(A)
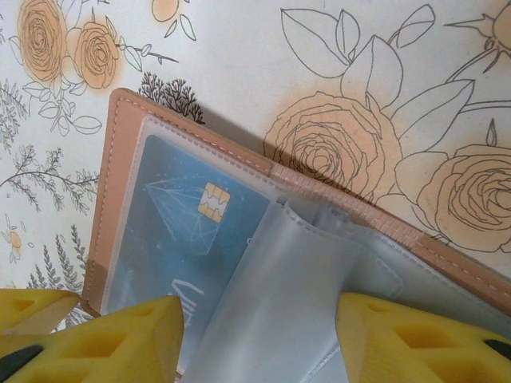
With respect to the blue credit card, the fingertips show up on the right side of the frame.
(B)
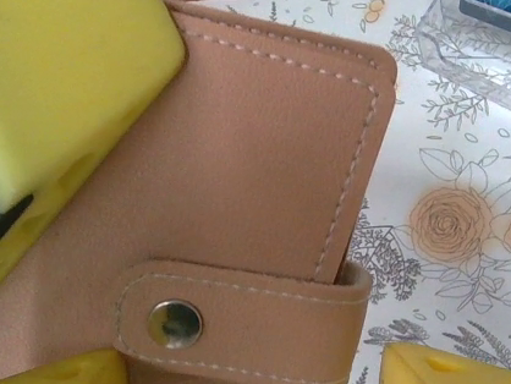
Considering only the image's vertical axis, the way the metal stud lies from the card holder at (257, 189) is down.
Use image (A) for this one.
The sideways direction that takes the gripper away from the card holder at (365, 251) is left.
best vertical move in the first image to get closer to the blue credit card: up
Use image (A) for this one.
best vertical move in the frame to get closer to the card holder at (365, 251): up
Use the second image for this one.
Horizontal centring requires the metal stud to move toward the right.
